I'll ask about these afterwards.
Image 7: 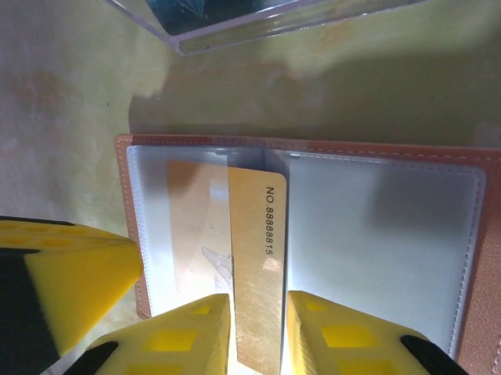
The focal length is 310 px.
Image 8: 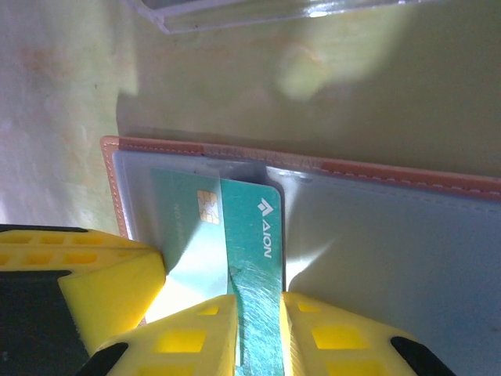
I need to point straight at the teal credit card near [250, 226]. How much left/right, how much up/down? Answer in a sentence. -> In the plane perpendicular to the gripper's axis, the tool must move to align with the teal credit card near [250, 226] by 0.2 centimeters to the left and 2.3 centimeters up.
